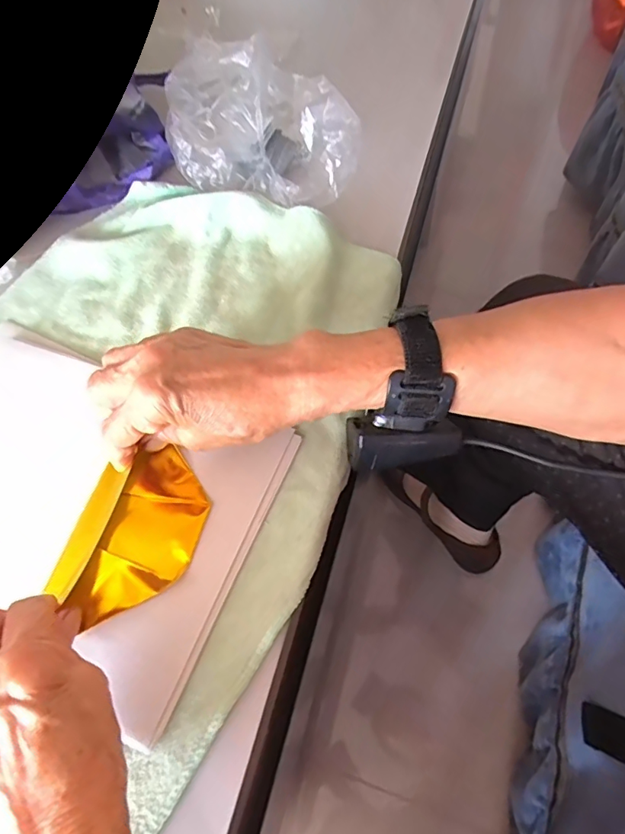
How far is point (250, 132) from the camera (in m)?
0.415
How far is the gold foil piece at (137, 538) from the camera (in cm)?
30.6
